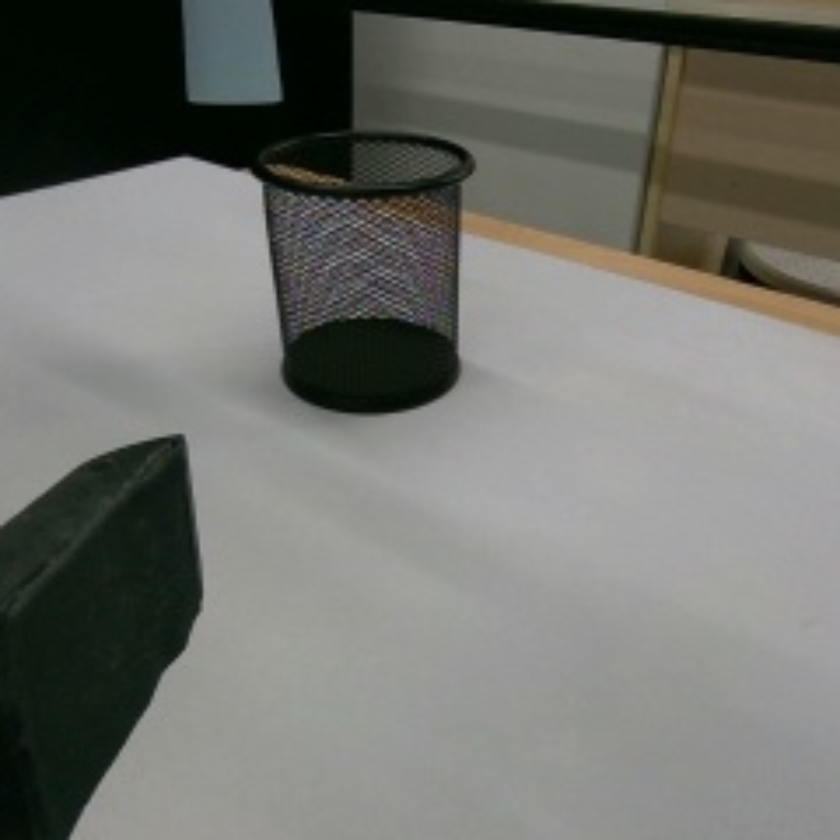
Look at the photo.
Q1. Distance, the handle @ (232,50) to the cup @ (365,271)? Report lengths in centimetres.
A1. around 8.8 cm

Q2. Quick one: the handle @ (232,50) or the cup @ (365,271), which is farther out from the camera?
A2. the cup

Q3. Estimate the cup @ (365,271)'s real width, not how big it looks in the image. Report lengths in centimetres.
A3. around 7.4 cm

